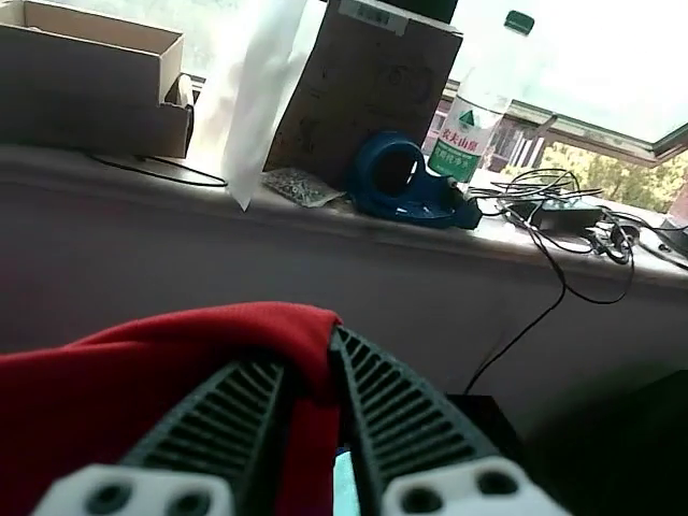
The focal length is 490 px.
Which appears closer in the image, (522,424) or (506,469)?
(506,469)

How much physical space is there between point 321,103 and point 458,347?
36.6 centimetres

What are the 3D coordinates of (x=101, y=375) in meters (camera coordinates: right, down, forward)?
(-0.060, 0.032, 0.125)

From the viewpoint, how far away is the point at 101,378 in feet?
0.41

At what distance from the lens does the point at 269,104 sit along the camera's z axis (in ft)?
1.45

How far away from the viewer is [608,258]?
61.3 cm

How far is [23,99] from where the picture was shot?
0.41 metres

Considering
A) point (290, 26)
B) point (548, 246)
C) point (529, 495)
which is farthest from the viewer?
point (548, 246)

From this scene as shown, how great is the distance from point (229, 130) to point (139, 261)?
0.16 m

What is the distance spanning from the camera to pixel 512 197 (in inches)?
24.41

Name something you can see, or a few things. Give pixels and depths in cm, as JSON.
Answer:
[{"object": "cardboard box", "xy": [87, 75], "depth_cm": 41.6}, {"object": "plastic bottle", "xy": [481, 97], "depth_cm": 55.0}]

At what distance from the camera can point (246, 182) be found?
1.491 feet

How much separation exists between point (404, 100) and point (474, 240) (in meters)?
0.18

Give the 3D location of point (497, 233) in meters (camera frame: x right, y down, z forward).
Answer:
(0.188, -0.018, 0.584)

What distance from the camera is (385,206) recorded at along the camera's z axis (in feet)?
1.69

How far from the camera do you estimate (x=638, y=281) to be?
64.2 cm

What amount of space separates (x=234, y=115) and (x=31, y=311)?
0.958 ft

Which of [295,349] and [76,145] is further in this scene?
[76,145]
